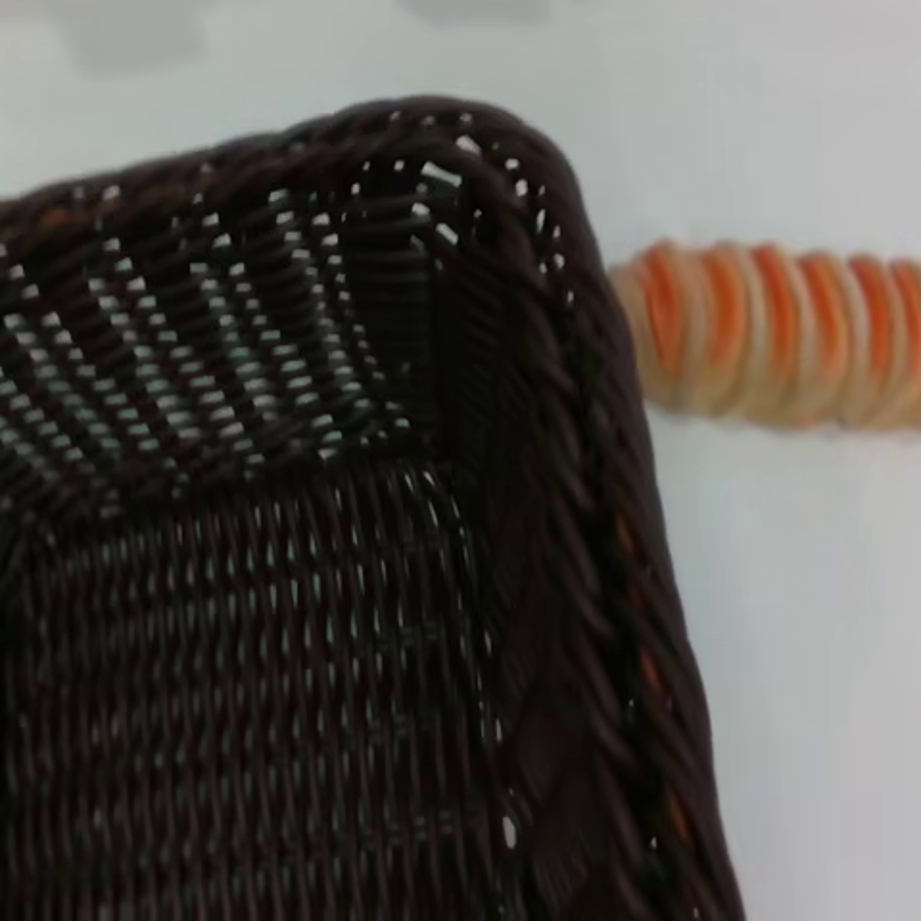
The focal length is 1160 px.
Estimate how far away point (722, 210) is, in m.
0.447
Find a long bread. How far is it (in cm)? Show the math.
Location: (791, 330)
Edges: (775, 426), (779, 246)
Span in pixels = √((779 − 775)² + (426 − 246)²) = 180 px
Physical span ≈ 6.2 cm
Distance = focal length × physical span / span in pixels = 1160 × 6.2 / 180 = 40.0 cm
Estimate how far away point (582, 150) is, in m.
0.450
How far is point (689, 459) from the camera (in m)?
0.405
